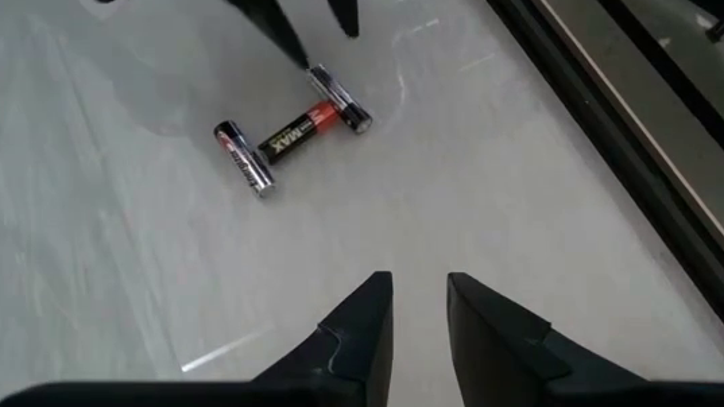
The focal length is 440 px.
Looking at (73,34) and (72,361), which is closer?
(72,361)

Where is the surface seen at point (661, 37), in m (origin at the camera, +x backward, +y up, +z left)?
(-1.380, 0.532, -0.957)

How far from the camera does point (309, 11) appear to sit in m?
0.299

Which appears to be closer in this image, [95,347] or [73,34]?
[95,347]

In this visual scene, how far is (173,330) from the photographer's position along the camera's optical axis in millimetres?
224

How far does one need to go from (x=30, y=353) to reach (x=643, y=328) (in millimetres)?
319

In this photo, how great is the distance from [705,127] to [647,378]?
4.684ft

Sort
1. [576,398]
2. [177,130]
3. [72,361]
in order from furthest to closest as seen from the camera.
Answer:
[177,130]
[72,361]
[576,398]

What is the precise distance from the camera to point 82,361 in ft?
0.715

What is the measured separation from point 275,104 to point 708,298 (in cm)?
27.4

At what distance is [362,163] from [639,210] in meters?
0.168

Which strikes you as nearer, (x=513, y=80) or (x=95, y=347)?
(x=95, y=347)

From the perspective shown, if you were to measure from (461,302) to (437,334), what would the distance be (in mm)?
143

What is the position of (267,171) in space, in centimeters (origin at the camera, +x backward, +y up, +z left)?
(-24.6, 1.7, 5.2)

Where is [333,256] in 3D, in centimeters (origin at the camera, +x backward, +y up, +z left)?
(-24.0, -2.9, 1.5)

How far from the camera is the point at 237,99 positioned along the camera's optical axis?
0.273 m

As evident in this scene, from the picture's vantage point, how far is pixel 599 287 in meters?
0.239

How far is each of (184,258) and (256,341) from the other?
0.060 meters

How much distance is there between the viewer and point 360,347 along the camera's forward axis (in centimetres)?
6.8

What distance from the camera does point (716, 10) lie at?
1.361m

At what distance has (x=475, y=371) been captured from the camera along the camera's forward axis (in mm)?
86

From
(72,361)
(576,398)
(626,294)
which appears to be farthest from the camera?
(626,294)

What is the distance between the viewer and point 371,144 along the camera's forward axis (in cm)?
26.5
